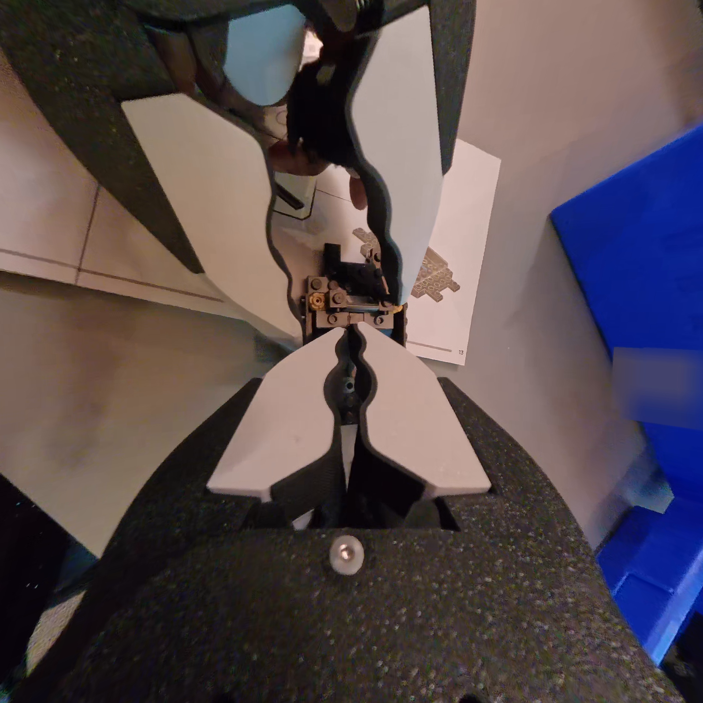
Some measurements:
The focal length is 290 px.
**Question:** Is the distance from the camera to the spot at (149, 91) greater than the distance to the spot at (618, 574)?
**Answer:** No

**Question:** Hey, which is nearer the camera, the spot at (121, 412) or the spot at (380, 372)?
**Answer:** Should be the spot at (380, 372).

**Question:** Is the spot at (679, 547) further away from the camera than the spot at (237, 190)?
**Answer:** Yes

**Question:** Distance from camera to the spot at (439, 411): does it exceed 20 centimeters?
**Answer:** No

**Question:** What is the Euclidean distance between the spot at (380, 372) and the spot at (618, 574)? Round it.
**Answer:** roughly 24 centimeters

